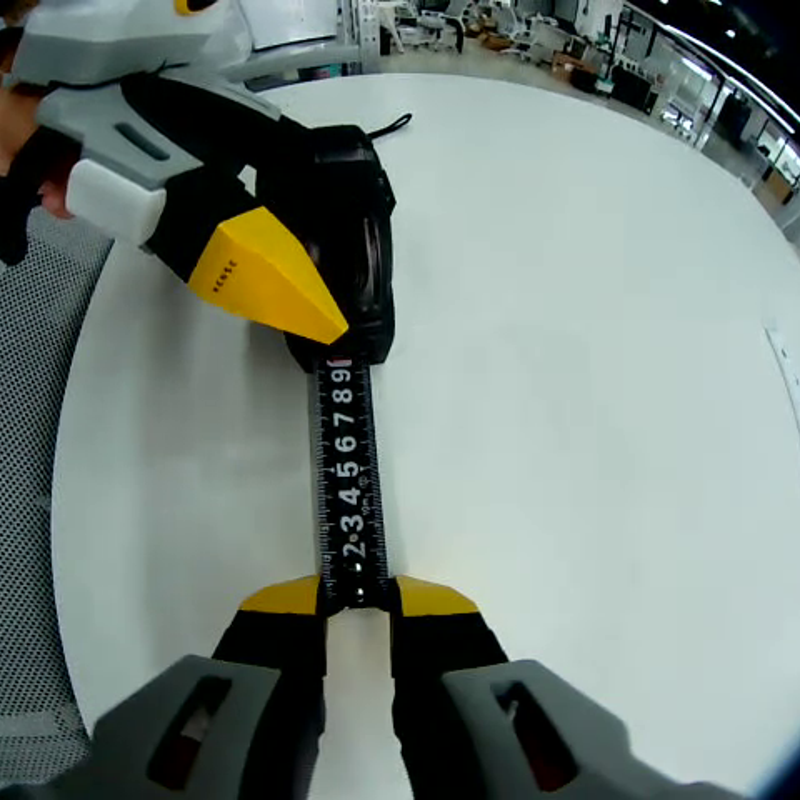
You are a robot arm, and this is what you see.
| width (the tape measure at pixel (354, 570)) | 2 centimeters |
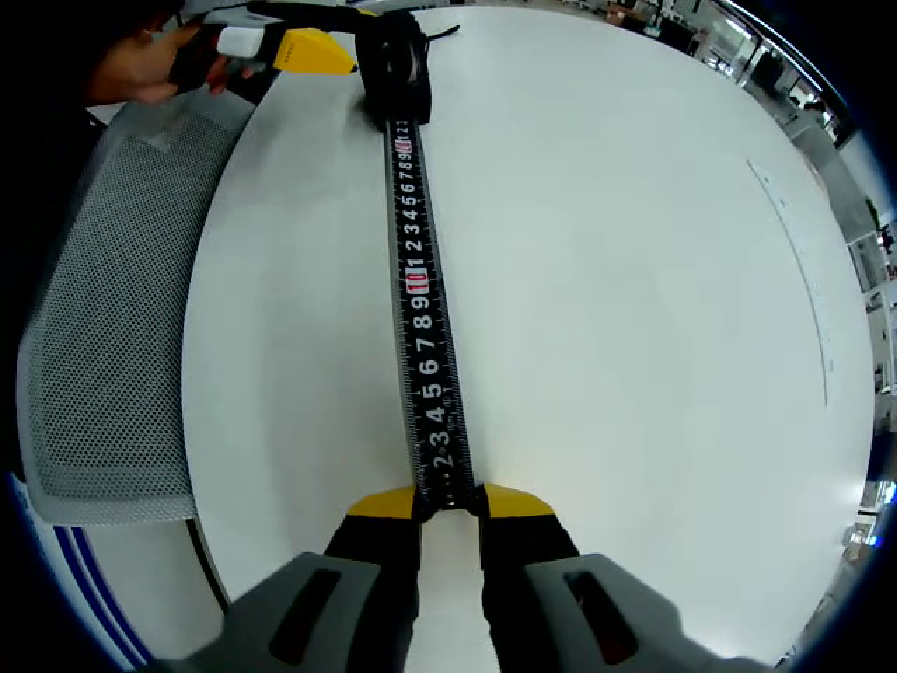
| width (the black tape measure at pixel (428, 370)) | 2 centimeters |
